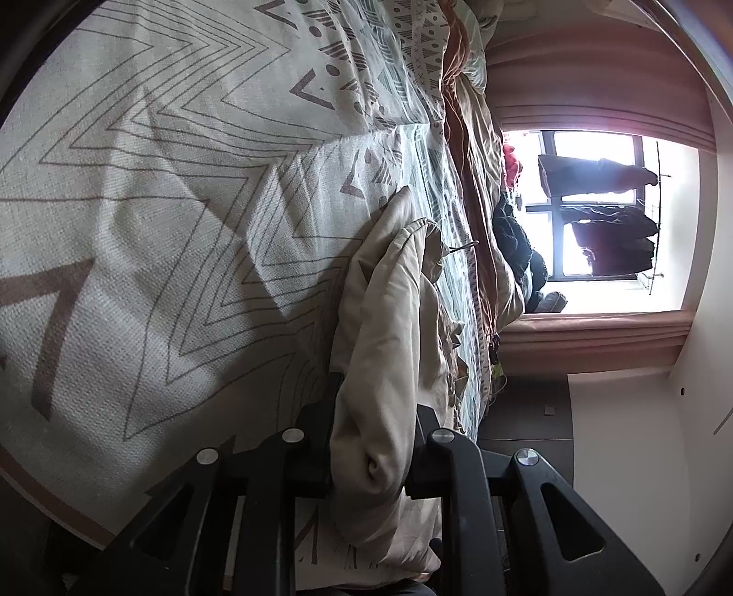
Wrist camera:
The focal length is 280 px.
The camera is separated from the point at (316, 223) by 137 mm.
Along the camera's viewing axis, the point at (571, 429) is 1535 mm out.
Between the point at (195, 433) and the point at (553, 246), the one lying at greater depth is the point at (553, 246).
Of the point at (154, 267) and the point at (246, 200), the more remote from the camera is the point at (246, 200).
